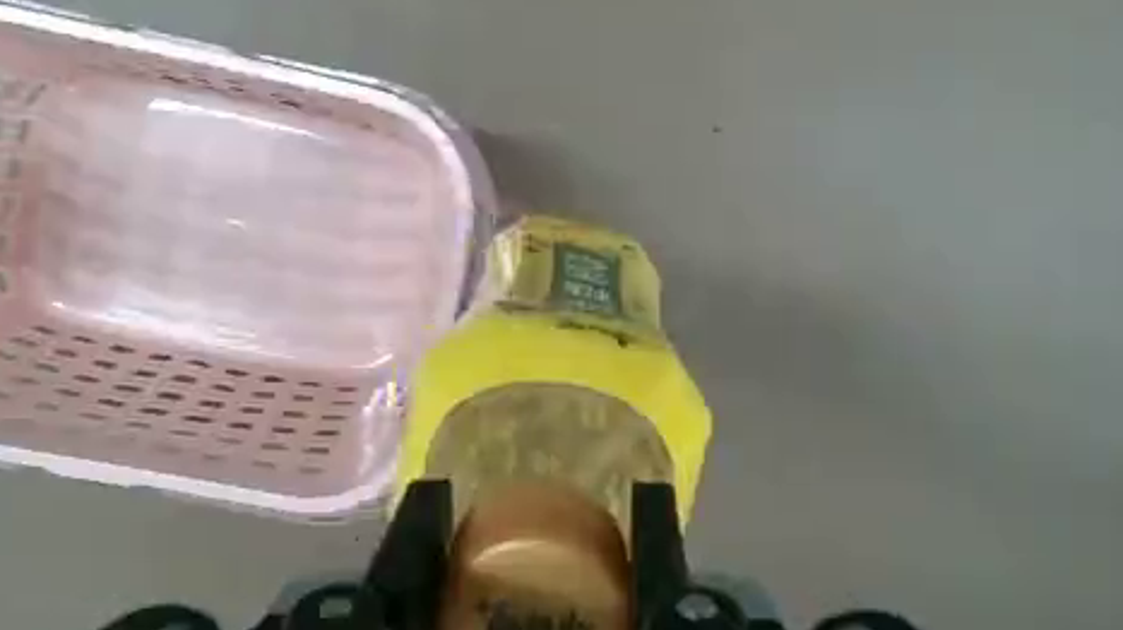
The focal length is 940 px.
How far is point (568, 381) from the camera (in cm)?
17.7
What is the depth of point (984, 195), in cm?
61.9
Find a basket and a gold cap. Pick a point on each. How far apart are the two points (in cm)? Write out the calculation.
Basket: at (126, 256), depth ≈ 56.0 cm
Gold cap: at (537, 599), depth ≈ 13.4 cm
Difference across the image ≈ 27.6 cm
Depth difference = 56.0 - 13.4 = 42.6 cm
Total distance = sqrt(difference across the image^2 + depth difference^2) = sqrt(27.6^2 + 42.6^2) = 50.8 cm
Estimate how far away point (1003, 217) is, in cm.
62.2
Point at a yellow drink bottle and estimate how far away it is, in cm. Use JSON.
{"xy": [554, 400], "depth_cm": 17.2}
